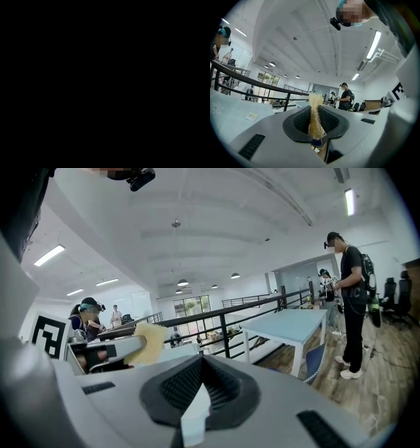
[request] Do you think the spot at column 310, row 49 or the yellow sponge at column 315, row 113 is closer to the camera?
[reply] The yellow sponge at column 315, row 113.
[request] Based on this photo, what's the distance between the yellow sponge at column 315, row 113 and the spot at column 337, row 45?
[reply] 2.70 m.
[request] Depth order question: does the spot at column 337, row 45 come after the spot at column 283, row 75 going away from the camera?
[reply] No.
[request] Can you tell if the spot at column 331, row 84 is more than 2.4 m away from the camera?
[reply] Yes.
